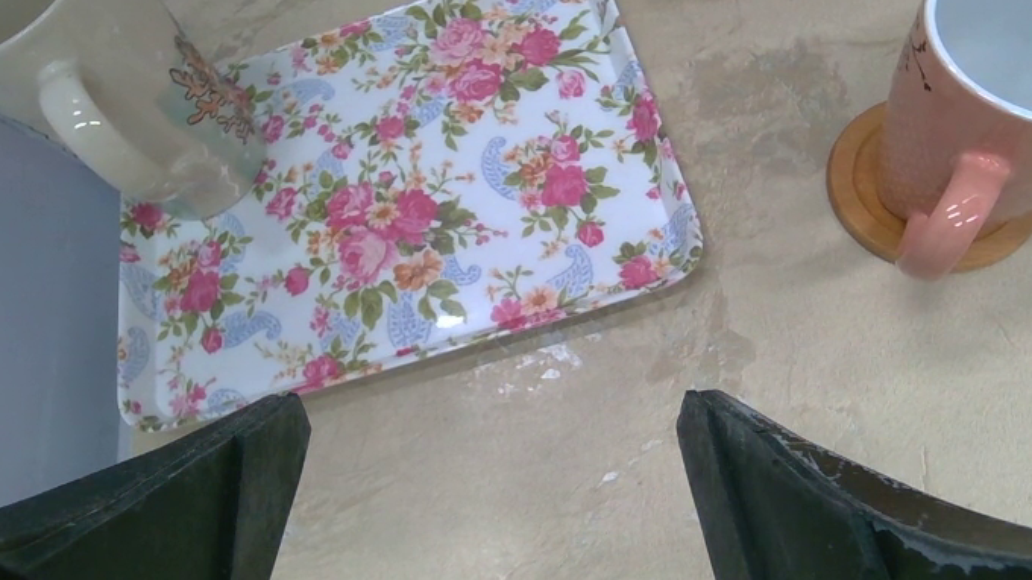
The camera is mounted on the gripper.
Q: How long is the floral tray, as best you can tell? In mm, please.
A: 297 millimetres
Q: Tell me the distance from the camera to the orange-brown mug @ (1013, 56). In mm, please.
A: 247 millimetres
